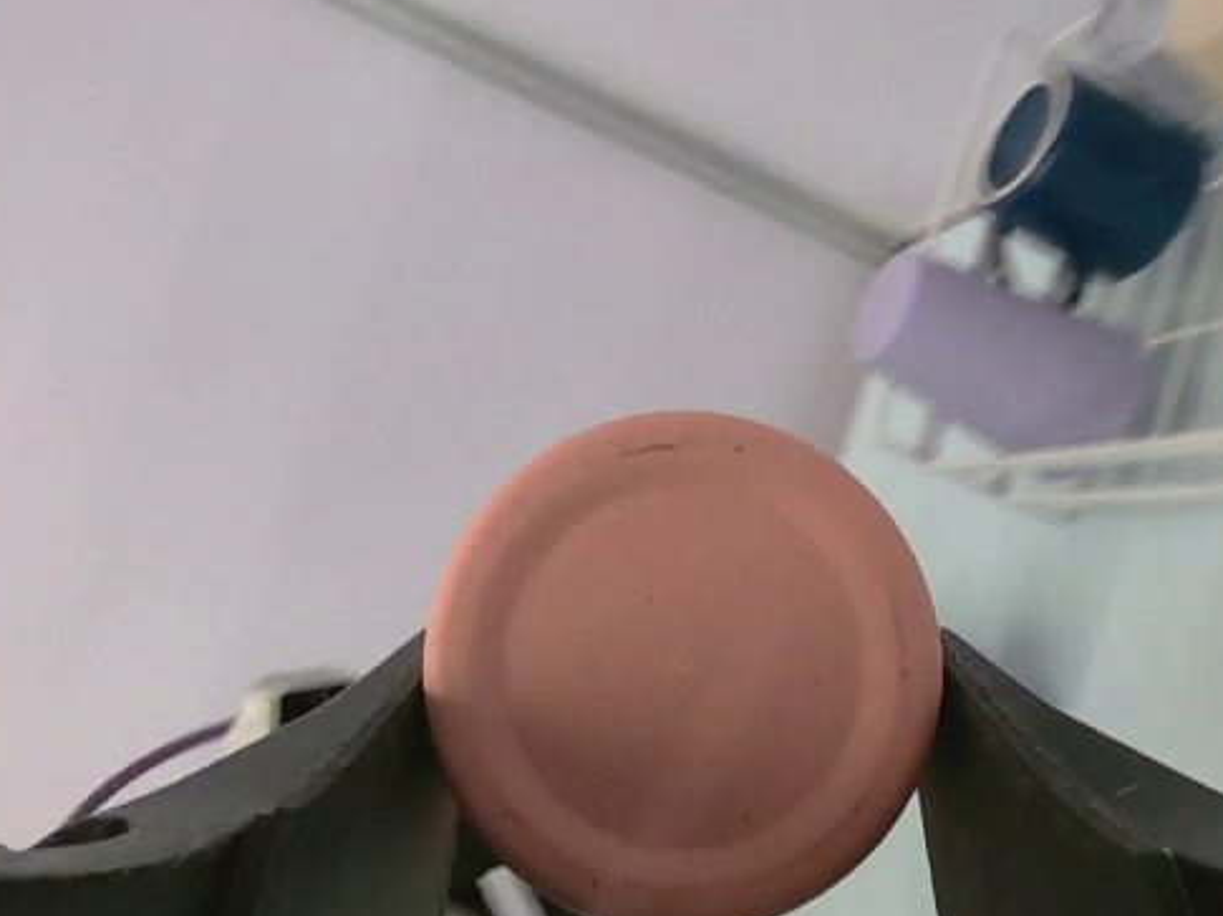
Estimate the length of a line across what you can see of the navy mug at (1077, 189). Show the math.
True size ≈ 10.6 cm
Opposite edges: (989, 145), (1172, 237)
Size in the image = √((1172 − 989)² + (237 − 145)²) = 205 px
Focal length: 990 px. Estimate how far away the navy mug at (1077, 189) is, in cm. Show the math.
Depth = focal length × true size / size in the image = 990 × 10.6 / 205 = 51.2 cm
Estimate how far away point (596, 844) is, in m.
0.112
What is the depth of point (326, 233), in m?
0.810
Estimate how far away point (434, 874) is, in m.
0.116
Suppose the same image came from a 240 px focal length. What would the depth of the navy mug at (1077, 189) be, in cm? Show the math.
Depth = focal length × true size / size in the image = 240 × 10.6 / 205 = 12.4 cm
